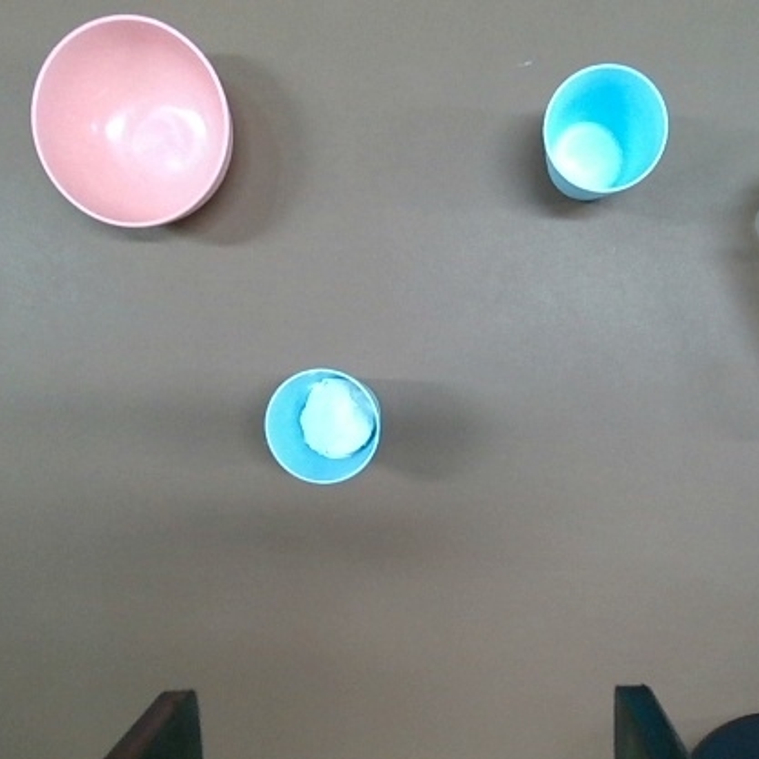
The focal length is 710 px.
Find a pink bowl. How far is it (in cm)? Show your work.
Location: (131, 121)
Edge pixels: (31, 121), (232, 121)
Apparent size = 232 − 31 = 201 px
True size ≈ 13.5 cm
Depth = focal length × true size ÷ apparent size = 710 × 13.5 ÷ 201 = 47.7 cm
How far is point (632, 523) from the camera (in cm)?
55.6
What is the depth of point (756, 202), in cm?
51.8
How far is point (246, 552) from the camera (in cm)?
57.0
